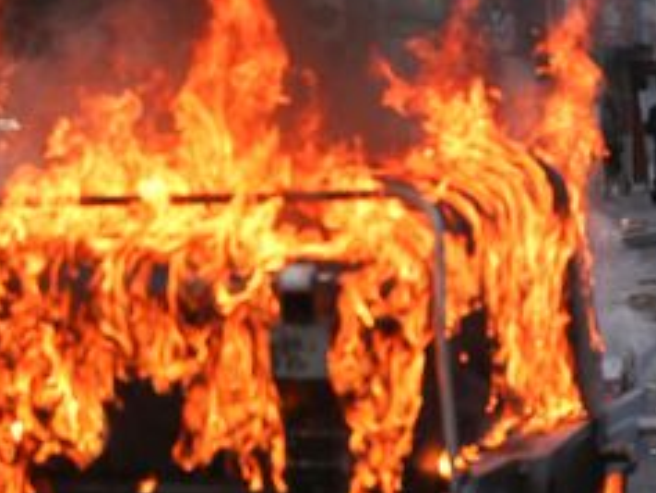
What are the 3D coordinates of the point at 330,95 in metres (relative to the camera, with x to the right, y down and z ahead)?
(0.01, -0.47, 6.50)

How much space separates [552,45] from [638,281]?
11.3 metres

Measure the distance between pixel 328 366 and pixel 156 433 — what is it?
1.35 ft

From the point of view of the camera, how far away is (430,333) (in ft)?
11.6

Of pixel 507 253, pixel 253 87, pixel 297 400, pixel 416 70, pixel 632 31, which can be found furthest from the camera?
pixel 632 31

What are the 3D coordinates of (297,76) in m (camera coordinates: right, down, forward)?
(-0.09, -0.49, 6.00)

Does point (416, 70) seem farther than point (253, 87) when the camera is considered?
Yes

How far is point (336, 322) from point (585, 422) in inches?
40.2

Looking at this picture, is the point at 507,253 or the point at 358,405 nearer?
the point at 358,405

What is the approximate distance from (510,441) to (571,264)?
0.54m

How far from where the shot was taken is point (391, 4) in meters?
9.91

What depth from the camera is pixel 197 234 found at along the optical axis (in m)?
3.75

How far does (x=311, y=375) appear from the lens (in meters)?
3.40

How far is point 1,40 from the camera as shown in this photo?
7940 mm

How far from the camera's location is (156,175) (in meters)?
4.39

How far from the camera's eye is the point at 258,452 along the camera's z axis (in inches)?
139

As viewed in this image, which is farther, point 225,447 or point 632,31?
point 632,31

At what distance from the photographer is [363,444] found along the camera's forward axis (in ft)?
11.3

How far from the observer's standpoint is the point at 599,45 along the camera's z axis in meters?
42.2

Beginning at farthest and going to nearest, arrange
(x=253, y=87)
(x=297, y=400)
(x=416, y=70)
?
(x=416, y=70)
(x=253, y=87)
(x=297, y=400)

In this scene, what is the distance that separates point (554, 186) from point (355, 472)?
1161 millimetres

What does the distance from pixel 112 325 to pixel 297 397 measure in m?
0.43

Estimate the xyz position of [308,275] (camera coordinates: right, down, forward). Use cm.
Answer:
(-3, 5, 339)
